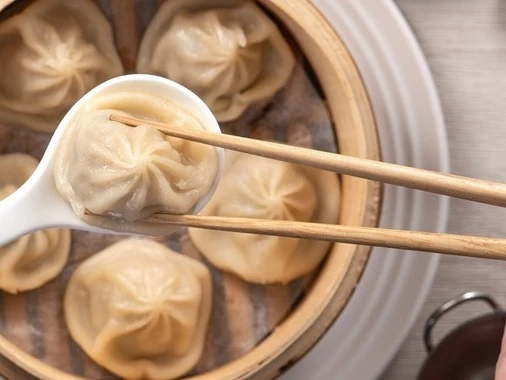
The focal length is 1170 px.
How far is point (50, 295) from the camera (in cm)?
46.5
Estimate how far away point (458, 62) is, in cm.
49.1
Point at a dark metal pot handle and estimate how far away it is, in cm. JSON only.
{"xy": [449, 308], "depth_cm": 45.1}
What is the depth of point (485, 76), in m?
0.49
